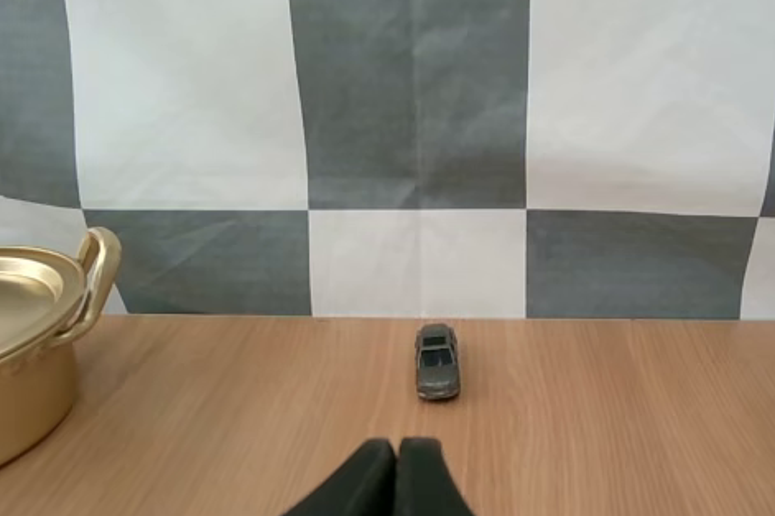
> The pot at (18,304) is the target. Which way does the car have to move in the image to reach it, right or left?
left
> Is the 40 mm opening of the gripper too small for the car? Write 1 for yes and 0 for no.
0
